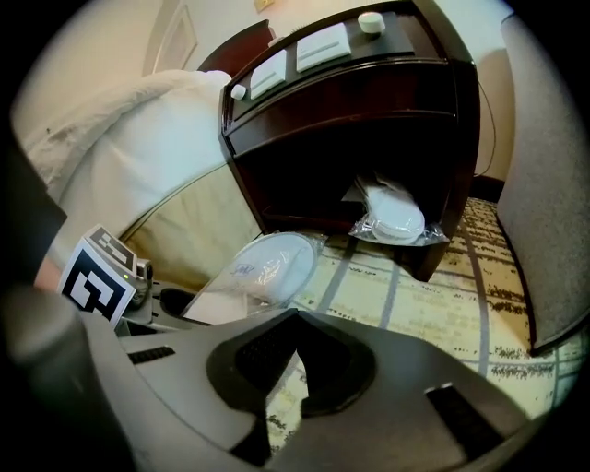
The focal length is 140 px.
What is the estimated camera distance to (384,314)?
22.1cm

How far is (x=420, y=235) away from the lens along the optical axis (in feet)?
0.530

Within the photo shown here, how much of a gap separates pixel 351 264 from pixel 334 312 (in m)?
0.131

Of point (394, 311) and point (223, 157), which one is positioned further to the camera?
point (223, 157)

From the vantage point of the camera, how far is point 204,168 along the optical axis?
319 mm

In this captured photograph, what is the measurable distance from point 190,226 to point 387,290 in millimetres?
503

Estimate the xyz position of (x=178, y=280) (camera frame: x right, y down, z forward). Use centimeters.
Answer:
(-32.5, 11.6, 31.0)

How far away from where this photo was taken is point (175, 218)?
0.940 ft

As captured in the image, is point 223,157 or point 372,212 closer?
point 372,212

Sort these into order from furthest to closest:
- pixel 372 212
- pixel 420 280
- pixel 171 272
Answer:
pixel 171 272, pixel 420 280, pixel 372 212

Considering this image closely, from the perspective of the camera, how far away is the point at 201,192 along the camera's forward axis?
32.8 cm

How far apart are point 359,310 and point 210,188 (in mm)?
476

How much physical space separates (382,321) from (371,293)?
6.2 centimetres

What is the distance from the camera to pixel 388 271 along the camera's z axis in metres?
0.284

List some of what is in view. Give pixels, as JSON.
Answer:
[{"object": "dark nightstand", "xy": [449, 152]}]

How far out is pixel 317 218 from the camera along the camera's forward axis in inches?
12.59

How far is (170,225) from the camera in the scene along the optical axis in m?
0.277

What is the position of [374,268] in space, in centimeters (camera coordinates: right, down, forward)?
(18.7, 7.1, 30.2)
